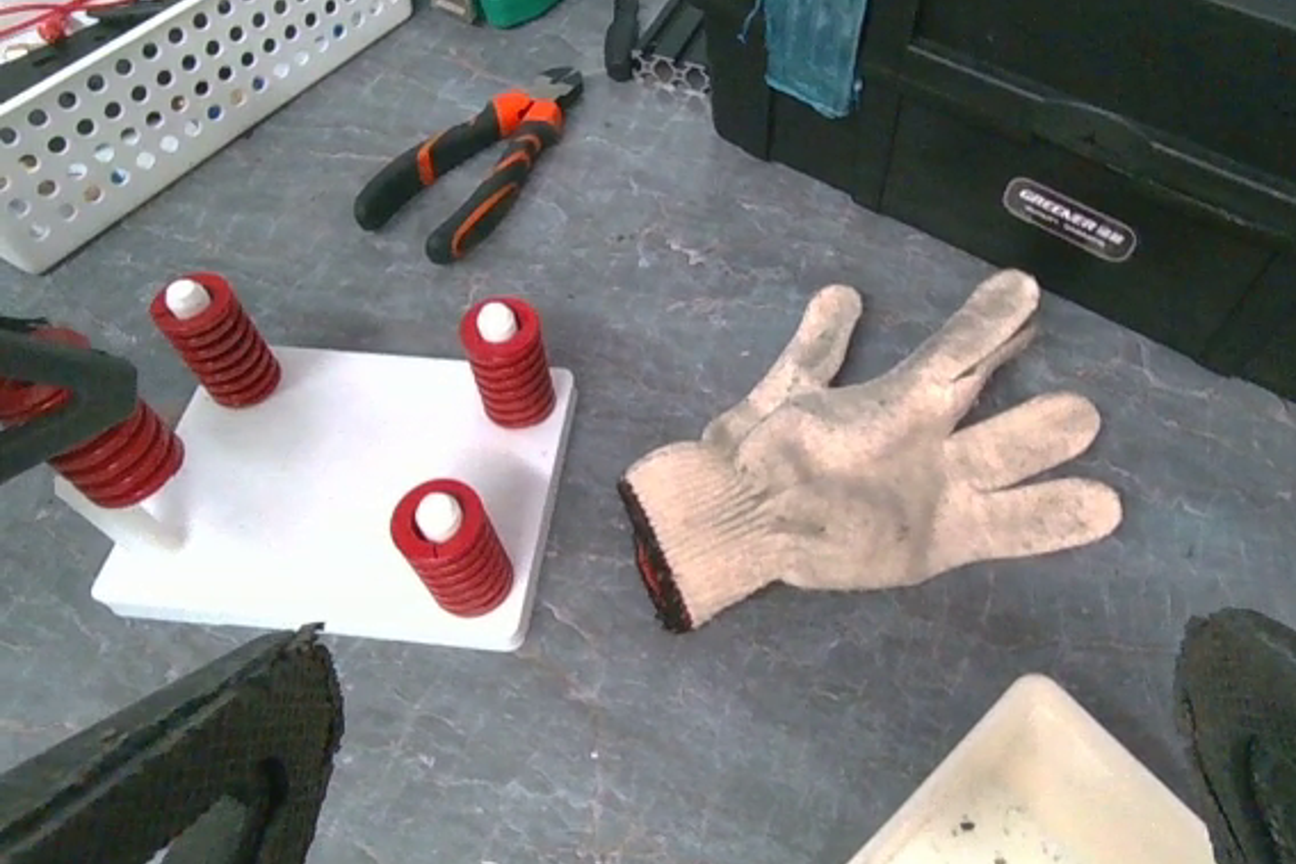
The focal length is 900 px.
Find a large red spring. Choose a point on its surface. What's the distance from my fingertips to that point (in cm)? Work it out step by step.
Where the fingertips would meet: at (721, 682), depth ≈ 9.6 cm
Large red spring: at (199, 315), depth ≈ 34.1 cm
Ahead = object depth − fingertip depth = 34.1 − 9.6 = 24.5 cm
Right of the fingertips ≈ -19.5 cm
Down from the fingertips ≈ -5.5 cm
Distance = √(ahead² + right² + down²) = √(24.5² + (-19.5)² + (-5.5)²) = 31.8 cm
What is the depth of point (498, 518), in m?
0.352
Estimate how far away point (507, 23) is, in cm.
56.0
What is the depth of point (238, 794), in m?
0.084
